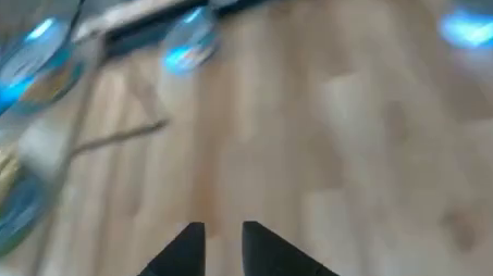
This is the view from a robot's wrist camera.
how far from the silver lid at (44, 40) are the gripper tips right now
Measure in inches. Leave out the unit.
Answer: 11.6
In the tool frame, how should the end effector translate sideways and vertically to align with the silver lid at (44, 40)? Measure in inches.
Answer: 5.8 to the left, 2.5 up
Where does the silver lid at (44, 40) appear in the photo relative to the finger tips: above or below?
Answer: above
